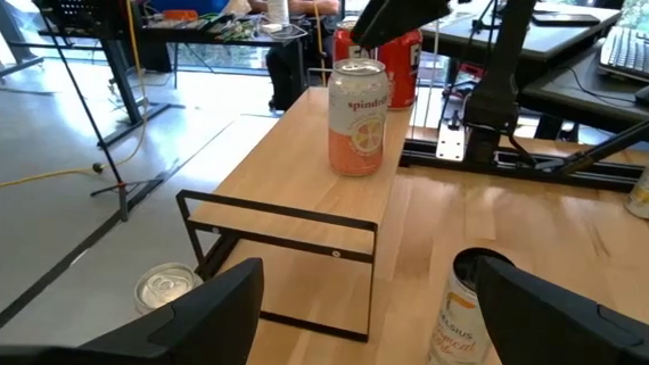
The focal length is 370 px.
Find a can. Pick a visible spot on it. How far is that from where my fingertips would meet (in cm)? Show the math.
Where the fingertips would meet: at (366, 273), depth ≈ 11.0 cm
Can: at (358, 80), depth ≈ 35.5 cm
Ahead = object depth - fingertip depth = 35.5 - 11.0 = 24.5 cm
Right of the fingertips ≈ 1.5 cm
Down from the fingertips ≈ -14.3 cm
Distance = sqrt(ahead^2 + right^2 + down^2) = sqrt(24.5^2 + 1.5^2 + (-14.3)^2) = 28.4 cm
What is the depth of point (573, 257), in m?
0.529
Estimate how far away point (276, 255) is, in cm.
54.5
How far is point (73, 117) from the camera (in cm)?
299.5
